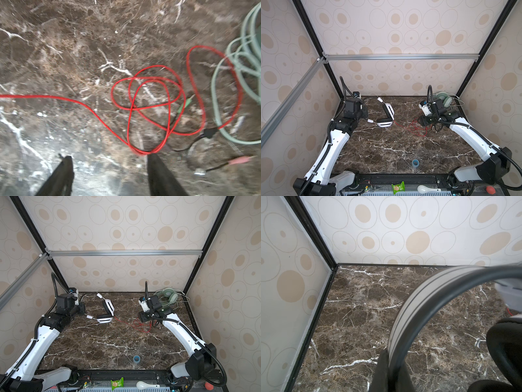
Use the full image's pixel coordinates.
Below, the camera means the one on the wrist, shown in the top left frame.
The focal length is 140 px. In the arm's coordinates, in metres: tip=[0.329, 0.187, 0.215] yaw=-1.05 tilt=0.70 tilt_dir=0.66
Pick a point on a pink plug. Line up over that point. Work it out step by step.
Pink plug: at (238, 160)
Going straight down, the gripper lands at: (121, 131)
Error right in the picture ~ 0.215 m
Error up in the picture ~ -0.049 m
Picture right, in the arm's axes = (cos(yaw), sin(yaw)) = (cos(-1.05), sin(-1.05)) = (0.498, -0.867)
Picture up, in the arm's axes = (-sin(yaw), cos(yaw)) = (0.867, 0.498)
Move = error right * picture right + error up * picture up = 0.215 * (0.498, -0.867) + (-0.049) * (0.867, 0.498) = (0.065, -0.211) m
New position = tip + move = (0.329, 0.187) + (0.065, -0.211) = (0.394, -0.024) m
Length of the move = sqrt(0.065**2 + (-0.211)**2) = 0.221 m
Lined up already (within 0.02 m)? 0.221 >= 0.02, so no
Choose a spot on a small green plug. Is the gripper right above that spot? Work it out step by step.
Small green plug: at (187, 101)
Going straight down, the gripper lands at: (121, 131)
Error right in the picture ~ 0.137 m
Error up in the picture ~ 0.054 m
Picture right, in the arm's axes = (cos(yaw), sin(yaw)) = (cos(-1.05), sin(-1.05)) = (0.498, -0.867)
Picture up, in the arm's axes = (-sin(yaw), cos(yaw)) = (0.867, 0.498)
Move = error right * picture right + error up * picture up = 0.137 * (0.498, -0.867) + 0.054 * (0.867, 0.498) = (0.115, -0.092) m
New position = tip + move = (0.329, 0.187) + (0.115, -0.092) = (0.444, 0.095) m
Length of the move = sqrt(0.115**2 + (-0.092)**2) = 0.147 m
Lined up (within 0.02 m)? 0.147 >= 0.02, so no
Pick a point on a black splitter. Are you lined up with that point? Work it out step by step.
Black splitter: at (209, 131)
Going straight down, the gripper lands at: (121, 131)
Error right in the picture ~ 0.164 m
Error up in the picture ~ 0.001 m
Picture right, in the arm's axes = (cos(yaw), sin(yaw)) = (cos(-1.05), sin(-1.05)) = (0.498, -0.867)
Picture up, in the arm's axes = (-sin(yaw), cos(yaw)) = (0.867, 0.498)
Move = error right * picture right + error up * picture up = 0.164 * (0.498, -0.867) + 0.001 * (0.867, 0.498) = (0.083, -0.142) m
New position = tip + move = (0.329, 0.187) + (0.083, -0.142) = (0.412, 0.045) m
Length of the move = sqrt(0.083**2 + (-0.142)**2) = 0.164 m
Lined up (within 0.02 m)? 0.164 >= 0.02, so no
